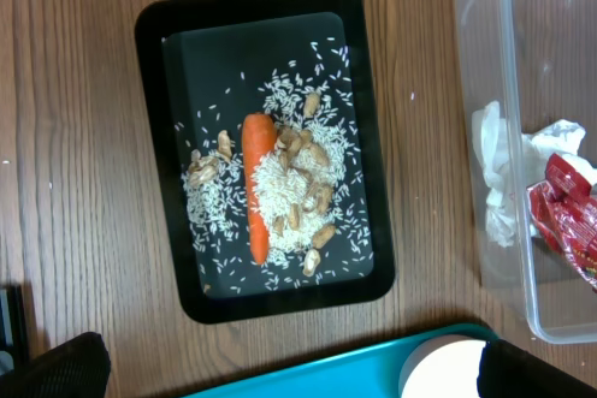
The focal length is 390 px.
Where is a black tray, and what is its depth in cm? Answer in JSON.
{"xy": [182, 59], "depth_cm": 35.0}
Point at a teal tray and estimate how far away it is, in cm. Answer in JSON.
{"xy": [332, 394], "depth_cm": 38.1}
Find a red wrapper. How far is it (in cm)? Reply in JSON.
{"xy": [580, 229], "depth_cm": 30.2}
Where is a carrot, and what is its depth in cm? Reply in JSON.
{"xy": [260, 134], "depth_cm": 33.0}
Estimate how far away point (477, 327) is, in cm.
37.5
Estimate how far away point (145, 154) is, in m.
0.360
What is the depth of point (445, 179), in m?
0.367
